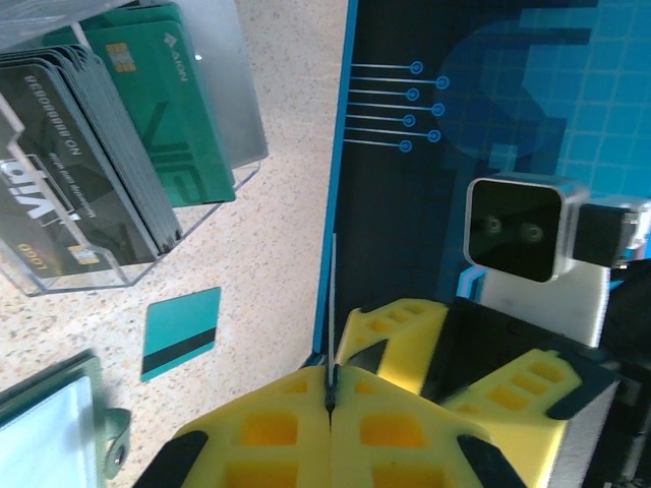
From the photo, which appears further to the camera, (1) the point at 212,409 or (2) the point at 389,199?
(2) the point at 389,199

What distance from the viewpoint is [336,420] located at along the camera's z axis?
65 mm

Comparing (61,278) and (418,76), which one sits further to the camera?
(418,76)

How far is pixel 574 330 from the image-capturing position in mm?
158

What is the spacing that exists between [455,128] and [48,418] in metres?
0.550

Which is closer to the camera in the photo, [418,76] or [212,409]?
[212,409]

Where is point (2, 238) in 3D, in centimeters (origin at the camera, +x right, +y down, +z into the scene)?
(-12.8, -0.2, 15.5)

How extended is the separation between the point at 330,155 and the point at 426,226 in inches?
7.26

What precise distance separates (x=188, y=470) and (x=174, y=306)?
0.247m

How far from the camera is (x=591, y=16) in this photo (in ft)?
1.596

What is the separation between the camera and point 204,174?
194 millimetres

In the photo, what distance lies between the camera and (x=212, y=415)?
67 millimetres

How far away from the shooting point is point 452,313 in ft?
0.582

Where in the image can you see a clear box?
[239, 102]

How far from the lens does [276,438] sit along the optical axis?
7.0 centimetres

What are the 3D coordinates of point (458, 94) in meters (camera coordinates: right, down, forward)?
(0.187, -0.210, 0.553)

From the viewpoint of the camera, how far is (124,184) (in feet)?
0.489

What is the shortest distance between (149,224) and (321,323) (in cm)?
51.3
